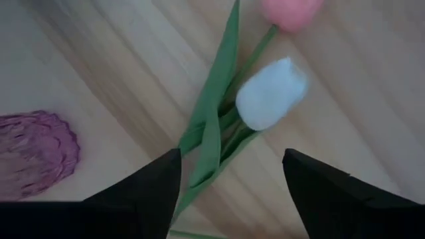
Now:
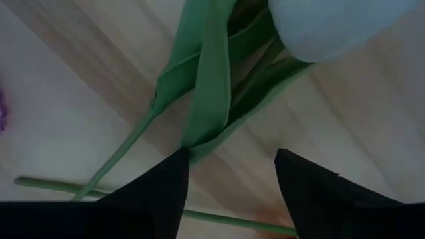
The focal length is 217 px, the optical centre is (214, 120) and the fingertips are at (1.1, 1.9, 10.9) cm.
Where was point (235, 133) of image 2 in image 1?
[224, 172]
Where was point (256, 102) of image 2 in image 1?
[234, 149]
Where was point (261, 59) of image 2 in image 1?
[236, 127]
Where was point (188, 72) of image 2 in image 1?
[197, 135]
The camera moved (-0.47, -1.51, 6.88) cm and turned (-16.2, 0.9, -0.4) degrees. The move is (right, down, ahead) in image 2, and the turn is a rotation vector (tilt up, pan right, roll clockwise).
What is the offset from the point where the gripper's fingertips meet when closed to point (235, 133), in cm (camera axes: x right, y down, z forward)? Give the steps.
Match in image 1: (224, 172)
Lens distortion: small
Corrected for the turn = (224, 172) rotated by (16.2, -0.9, 0.4) degrees = (220, 110)
Disparity in y = 110 - 133 = -23 px
Pixels from centre = 110 - 120 = -10 px
Depth = (focal length · move down - pixels from centre · move ahead) / disparity = (217 · (-1.51) - (-10) · 6.88) / (-23) = (-327.67 - (-68.8)) / (-23) = -258.87 / (-23) = 11.3 cm
Right of the camera = (x - centre x) · depth / focal length = (235 - 214) · 11.3 / 217 = 1.1 cm
Down from the camera = (y - centre y) · depth / focal length = (133 - 120) · 11.3 / 217 = 0.7 cm
From the fingertips = (right, down, depth) - fingertips = (1.1, 0.7, 11.3) - (1.1, 1.9, 10.9) = (0.0, -1.2, 0.4) cm
Is that point where the fingertips would close? maybe
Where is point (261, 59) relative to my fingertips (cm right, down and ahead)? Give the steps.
Match in image 1: (236, 127)
Lens distortion: small
Corrected for the turn = (236, 127) rotated by (16.2, -0.9, 0.4) degrees = (233, 65)
Disparity in x = 233 - 261 = -28 px
Pixels from centre = 233 - 214 = 19 px
Depth = (focal length · move right - pixels from centre · move ahead) / disparity = (217 · (-0.47) - 19 · 6.88) / (-28) = (-101.99 - 130.72) / (-28) = -232.71 / (-28) = 8.3 cm
Right of the camera = (x - centre x) · depth / focal length = (261 - 214) · 8.3 / 217 = 1.8 cm
Down from the camera = (y - centre y) · depth / focal length = (59 - 120) · 8.3 / 217 = -2.3 cm
From the fingertips = (right, down, depth) - fingertips = (1.8, -2.3, 8.3) - (1.1, 1.9, 10.9) = (0.7, -4.2, -2.6) cm
Is that point where the fingertips would close? no
